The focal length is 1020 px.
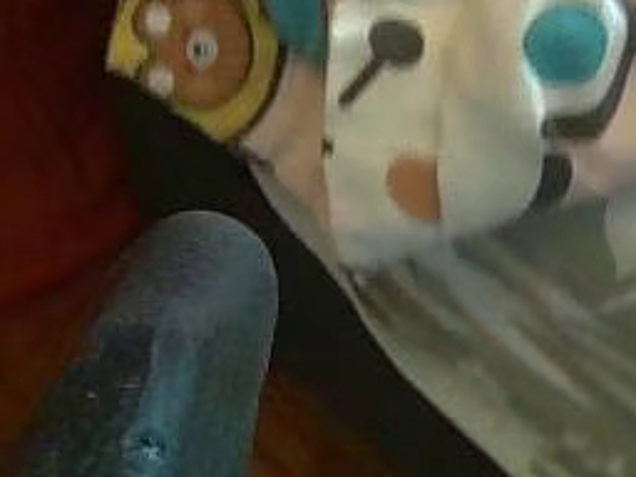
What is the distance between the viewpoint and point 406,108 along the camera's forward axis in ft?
1.08

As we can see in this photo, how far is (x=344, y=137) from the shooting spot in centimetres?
34.0

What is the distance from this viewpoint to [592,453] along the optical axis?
456mm

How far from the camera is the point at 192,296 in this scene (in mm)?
82

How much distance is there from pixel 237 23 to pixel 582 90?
139 mm

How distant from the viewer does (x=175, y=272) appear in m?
0.09

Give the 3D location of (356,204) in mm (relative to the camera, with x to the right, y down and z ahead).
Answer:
(13, -11, 347)

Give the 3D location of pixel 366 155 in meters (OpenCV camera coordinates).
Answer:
(0.016, -0.028, 0.338)

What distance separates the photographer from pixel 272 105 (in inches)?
15.57

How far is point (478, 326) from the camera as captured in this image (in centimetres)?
44.4

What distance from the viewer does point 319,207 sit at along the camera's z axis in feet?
1.31

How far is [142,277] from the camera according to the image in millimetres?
87

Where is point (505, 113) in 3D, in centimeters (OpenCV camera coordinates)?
(5.9, -3.9, 31.3)
